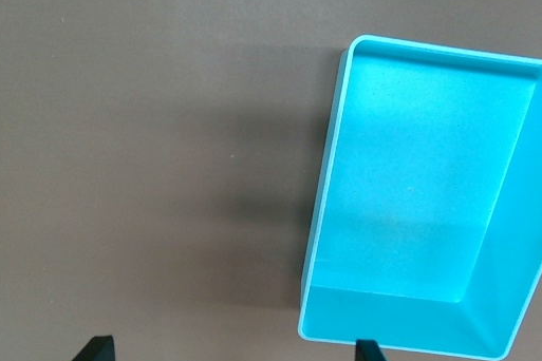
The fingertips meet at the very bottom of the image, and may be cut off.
**How far is the empty cyan bin at pixel x=518, y=263 laterally from where the fingertips are? Reply in plain English.**
Laterally, the empty cyan bin at pixel x=518, y=263 lies away from the gripper tips by 29.1cm right.

**How far forward of the tool tip is the empty cyan bin at pixel x=518, y=263, along the tool axis? Reply in plain English.**
The axial distance from the jaws to the empty cyan bin at pixel x=518, y=263 is 27.7cm.

